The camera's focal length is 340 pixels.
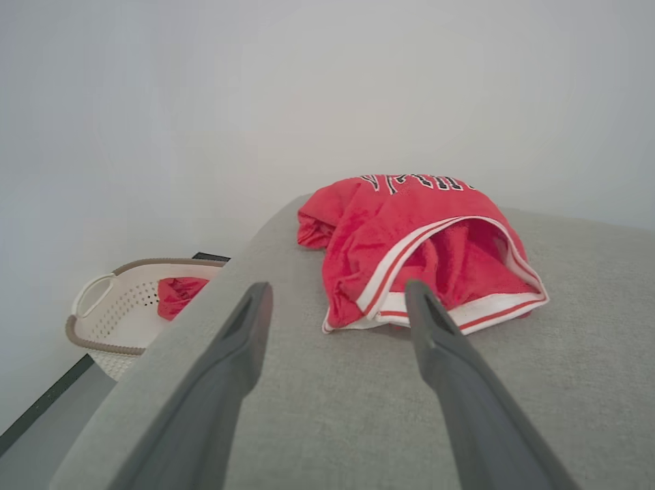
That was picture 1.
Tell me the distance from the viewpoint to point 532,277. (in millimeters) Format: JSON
{"answer_mm": 258}
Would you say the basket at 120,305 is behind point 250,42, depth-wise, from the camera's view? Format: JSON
{"answer": true}
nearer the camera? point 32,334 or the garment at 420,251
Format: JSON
{"answer": "garment at 420,251"}
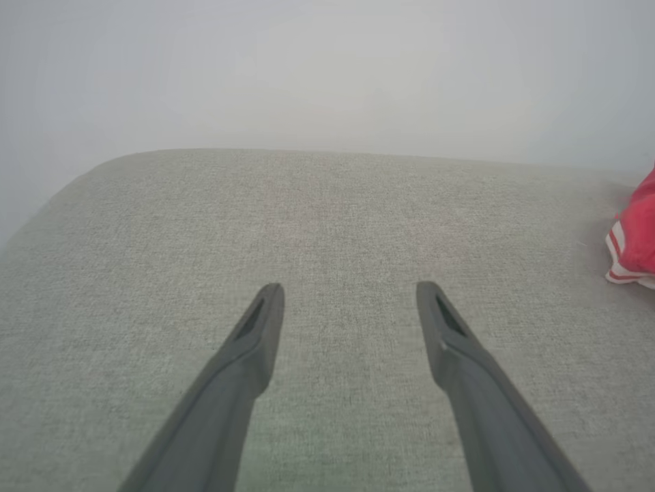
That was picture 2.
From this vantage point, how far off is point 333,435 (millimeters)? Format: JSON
{"answer_mm": 152}
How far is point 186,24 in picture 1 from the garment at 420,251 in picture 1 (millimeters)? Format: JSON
{"answer_mm": 661}
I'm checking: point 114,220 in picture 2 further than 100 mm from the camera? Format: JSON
{"answer": true}
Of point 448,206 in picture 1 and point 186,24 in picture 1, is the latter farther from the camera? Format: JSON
{"answer": true}
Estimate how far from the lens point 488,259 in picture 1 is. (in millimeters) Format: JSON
{"answer_mm": 275}
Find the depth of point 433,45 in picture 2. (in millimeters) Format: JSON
{"answer_mm": 456}
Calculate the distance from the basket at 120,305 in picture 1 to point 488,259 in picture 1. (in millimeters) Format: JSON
{"answer_mm": 753}
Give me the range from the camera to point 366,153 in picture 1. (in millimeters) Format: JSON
{"answer_mm": 664}
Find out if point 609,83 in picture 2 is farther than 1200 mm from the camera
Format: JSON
{"answer": false}
